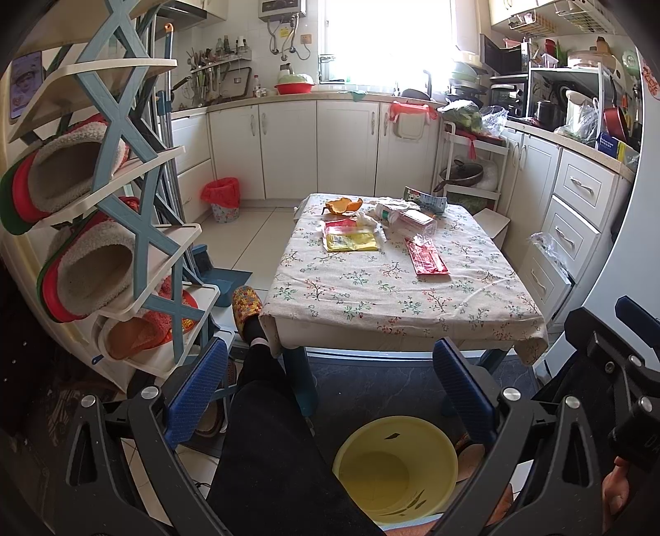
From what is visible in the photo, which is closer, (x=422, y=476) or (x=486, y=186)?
(x=422, y=476)

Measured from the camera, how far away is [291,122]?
53.16 inches

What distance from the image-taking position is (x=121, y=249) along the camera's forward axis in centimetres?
33.5

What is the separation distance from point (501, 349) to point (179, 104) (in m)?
2.477

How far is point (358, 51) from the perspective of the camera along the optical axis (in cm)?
142.4

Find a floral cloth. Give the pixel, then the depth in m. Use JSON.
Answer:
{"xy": [413, 305], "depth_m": 0.389}

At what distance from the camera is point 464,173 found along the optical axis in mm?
1211

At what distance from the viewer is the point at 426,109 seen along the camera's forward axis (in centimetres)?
110.2

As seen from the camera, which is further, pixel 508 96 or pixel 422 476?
pixel 508 96

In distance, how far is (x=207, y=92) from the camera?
149.0 cm

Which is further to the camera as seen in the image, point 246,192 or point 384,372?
point 246,192

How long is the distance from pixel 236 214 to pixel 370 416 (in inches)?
56.70

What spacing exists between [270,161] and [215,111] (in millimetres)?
527

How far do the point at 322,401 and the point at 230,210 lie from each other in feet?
4.291

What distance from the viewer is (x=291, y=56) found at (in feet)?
4.750

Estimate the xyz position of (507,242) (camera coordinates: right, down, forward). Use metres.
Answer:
(0.983, -0.145, 1.141)

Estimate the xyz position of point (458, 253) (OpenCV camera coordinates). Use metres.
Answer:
(0.292, -0.035, 0.519)

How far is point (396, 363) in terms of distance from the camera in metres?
0.774
